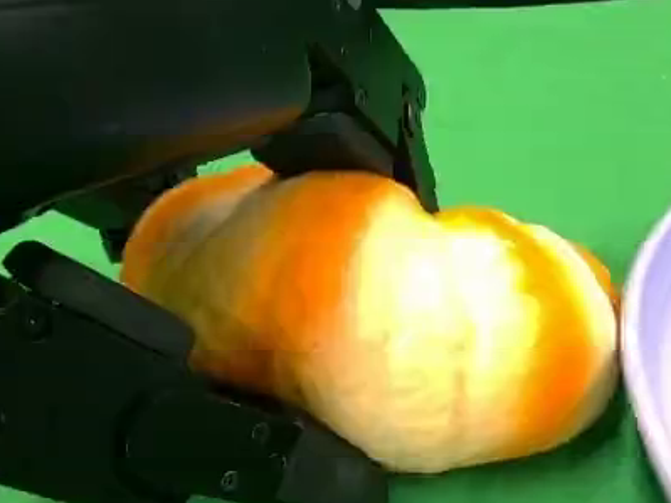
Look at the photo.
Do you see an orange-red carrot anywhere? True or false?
false

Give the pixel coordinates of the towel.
towel not visible

